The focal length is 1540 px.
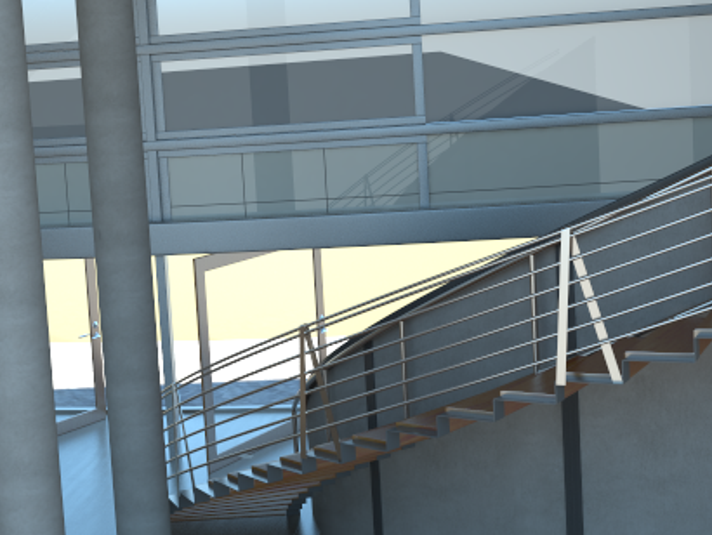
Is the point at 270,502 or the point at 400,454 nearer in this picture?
the point at 400,454

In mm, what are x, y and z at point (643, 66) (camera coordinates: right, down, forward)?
(2502, -1764, 13901)

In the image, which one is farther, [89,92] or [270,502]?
[270,502]

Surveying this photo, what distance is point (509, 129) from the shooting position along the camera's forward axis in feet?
45.6

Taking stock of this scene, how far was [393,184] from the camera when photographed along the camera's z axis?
14.0 meters

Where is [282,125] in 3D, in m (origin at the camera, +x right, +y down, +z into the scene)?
(-0.67, -1.28, 13.98)

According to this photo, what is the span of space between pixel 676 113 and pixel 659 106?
0.53ft

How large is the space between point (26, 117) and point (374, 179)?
643cm

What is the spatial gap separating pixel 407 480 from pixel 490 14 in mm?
4980

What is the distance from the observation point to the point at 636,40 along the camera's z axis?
13.9 m

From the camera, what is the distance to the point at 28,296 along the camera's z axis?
312 inches

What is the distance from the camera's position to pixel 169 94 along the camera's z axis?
14049 millimetres

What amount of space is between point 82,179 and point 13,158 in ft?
21.4

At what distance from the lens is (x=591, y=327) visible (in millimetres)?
9330

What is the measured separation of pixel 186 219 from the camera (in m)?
14.1

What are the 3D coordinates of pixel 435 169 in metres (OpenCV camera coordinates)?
(0.70, -0.88, 13.99)

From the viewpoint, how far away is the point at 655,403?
9.21 meters

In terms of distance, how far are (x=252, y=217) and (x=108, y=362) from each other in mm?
3798

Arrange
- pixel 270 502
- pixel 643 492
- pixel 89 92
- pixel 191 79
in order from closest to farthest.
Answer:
pixel 643 492
pixel 89 92
pixel 270 502
pixel 191 79

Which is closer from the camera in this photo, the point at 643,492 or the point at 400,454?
the point at 643,492

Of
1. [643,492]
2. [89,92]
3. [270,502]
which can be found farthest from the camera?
[270,502]

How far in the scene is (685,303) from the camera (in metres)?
9.04

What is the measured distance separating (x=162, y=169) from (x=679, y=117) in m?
4.63
